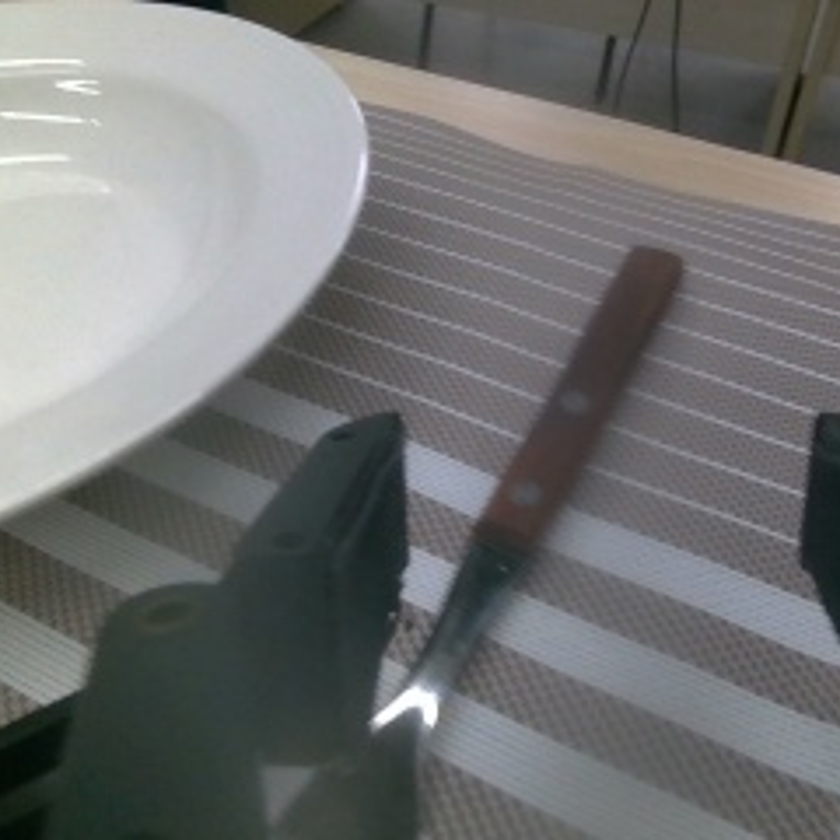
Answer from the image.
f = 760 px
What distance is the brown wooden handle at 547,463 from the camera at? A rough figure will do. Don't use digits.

Sixteen centimetres

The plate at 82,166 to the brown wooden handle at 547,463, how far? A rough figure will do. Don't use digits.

Seventeen centimetres

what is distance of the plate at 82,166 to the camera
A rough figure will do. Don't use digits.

Twenty-two centimetres

